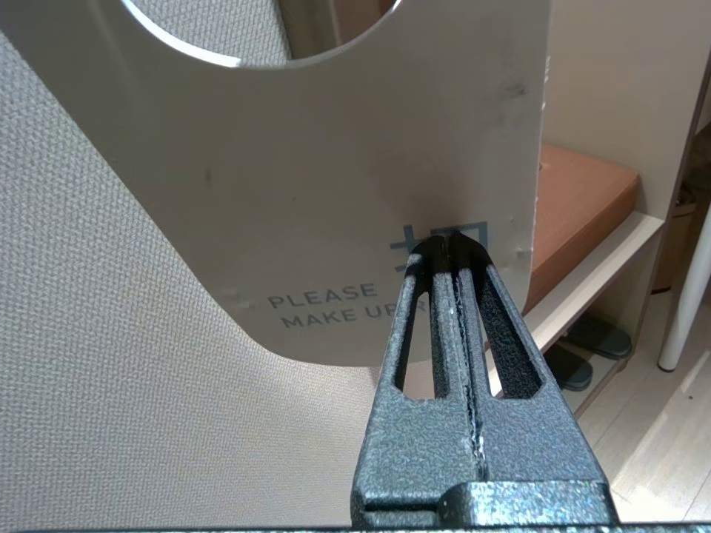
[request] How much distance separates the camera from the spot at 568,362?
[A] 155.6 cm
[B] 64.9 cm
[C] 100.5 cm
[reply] [C] 100.5 cm
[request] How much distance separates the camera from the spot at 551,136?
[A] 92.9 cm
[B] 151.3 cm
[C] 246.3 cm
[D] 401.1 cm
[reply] [A] 92.9 cm
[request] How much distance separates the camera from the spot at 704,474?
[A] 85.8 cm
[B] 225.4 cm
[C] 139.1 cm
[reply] [A] 85.8 cm
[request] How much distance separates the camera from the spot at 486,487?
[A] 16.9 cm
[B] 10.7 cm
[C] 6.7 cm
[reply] [C] 6.7 cm
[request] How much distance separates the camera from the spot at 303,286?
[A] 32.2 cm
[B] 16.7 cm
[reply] [B] 16.7 cm
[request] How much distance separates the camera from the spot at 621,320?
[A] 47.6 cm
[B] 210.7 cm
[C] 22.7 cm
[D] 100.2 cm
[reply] [D] 100.2 cm
